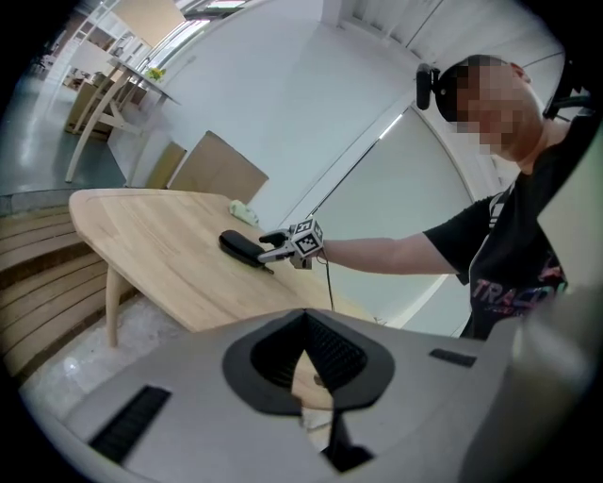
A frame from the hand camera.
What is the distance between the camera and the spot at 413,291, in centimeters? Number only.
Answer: 122.3
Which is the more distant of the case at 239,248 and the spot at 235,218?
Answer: spot at 235,218
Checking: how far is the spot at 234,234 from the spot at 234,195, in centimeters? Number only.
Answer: 59.8
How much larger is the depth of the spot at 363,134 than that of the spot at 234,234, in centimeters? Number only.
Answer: 38.6
